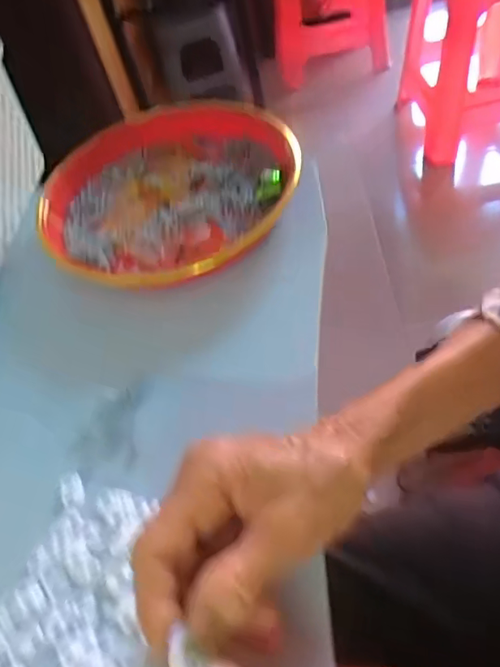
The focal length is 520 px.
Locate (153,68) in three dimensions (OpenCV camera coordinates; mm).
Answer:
(-473, -1293, 2518)

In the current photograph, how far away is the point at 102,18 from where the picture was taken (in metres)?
1.732

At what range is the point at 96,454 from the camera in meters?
0.321

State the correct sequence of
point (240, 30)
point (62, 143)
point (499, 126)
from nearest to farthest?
point (499, 126)
point (62, 143)
point (240, 30)

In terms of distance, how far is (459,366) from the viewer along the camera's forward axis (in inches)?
10.68

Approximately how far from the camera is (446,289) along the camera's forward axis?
184.3 centimetres

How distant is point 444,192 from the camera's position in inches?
64.65

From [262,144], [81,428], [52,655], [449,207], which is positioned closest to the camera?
[52,655]

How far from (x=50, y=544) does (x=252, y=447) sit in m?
0.141

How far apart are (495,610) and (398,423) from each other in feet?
0.843

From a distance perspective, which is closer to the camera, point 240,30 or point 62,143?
point 62,143

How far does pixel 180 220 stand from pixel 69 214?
10.2 cm

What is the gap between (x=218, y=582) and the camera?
19.9 cm

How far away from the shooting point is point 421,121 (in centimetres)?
198.0

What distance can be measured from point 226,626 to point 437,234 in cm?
172.6

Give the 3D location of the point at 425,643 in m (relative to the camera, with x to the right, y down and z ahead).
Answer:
(0.140, 0.248, 0.412)

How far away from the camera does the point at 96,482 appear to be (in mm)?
306

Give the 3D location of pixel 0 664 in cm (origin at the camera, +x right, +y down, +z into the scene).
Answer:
(-12.3, 16.3, 25.4)

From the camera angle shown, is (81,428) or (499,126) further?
(499,126)

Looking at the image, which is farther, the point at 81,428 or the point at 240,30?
the point at 240,30

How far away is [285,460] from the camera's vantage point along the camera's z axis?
0.737 feet

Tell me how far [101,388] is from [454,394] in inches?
8.88
